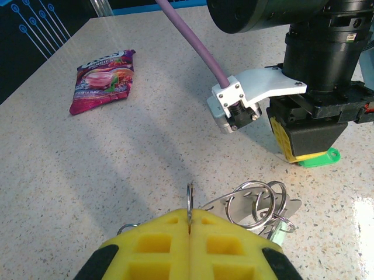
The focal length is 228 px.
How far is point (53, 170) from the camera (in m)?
0.349
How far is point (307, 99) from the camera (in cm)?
18.0
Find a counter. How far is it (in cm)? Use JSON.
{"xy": [146, 146], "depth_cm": 33.9}
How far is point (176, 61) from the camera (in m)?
0.464
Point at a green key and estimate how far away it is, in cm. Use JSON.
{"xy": [320, 158], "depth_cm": 25.1}
